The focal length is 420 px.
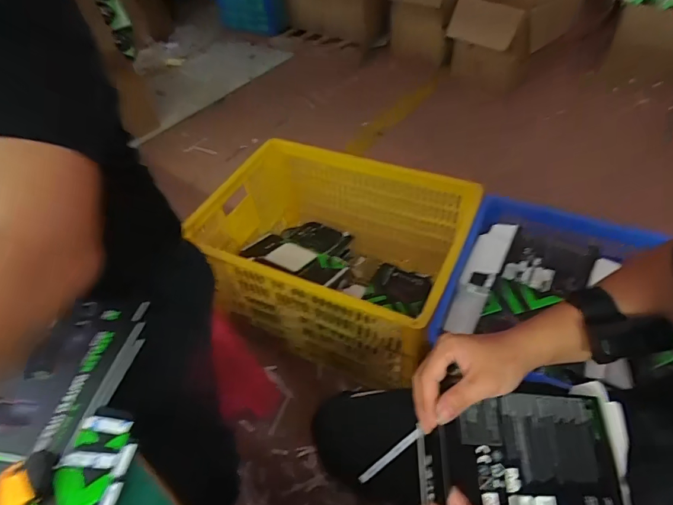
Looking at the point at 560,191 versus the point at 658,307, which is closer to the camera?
the point at 658,307

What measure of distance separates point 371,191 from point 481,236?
38.1 centimetres

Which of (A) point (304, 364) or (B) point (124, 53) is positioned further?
(B) point (124, 53)

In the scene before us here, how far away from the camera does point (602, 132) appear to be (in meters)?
2.221

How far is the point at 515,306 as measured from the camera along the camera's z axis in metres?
0.901

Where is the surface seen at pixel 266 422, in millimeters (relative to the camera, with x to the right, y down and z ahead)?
(-188, 461, 1124)

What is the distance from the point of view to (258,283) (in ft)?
3.471

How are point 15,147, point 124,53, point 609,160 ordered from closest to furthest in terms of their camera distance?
point 15,147
point 124,53
point 609,160

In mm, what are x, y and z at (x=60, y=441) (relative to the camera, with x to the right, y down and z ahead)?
(-262, 179, 395)

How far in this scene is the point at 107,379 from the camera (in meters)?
0.438

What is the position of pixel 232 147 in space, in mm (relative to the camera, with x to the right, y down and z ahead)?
(-516, -522, 2061)

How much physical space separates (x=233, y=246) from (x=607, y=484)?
3.532 ft

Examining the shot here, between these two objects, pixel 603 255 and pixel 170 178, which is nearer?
pixel 603 255

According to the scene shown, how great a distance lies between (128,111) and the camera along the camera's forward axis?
226.0cm

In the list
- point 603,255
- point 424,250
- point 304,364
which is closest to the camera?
point 603,255

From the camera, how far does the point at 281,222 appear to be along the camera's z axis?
1.507m

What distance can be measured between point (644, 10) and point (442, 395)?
249.7 cm

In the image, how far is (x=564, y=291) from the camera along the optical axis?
90.4 cm

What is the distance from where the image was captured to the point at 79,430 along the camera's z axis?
15.78 inches

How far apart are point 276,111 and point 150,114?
77.7 centimetres

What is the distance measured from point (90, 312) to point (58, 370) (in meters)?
0.075

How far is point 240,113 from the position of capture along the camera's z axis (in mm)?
2194

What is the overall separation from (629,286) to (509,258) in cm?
54.1
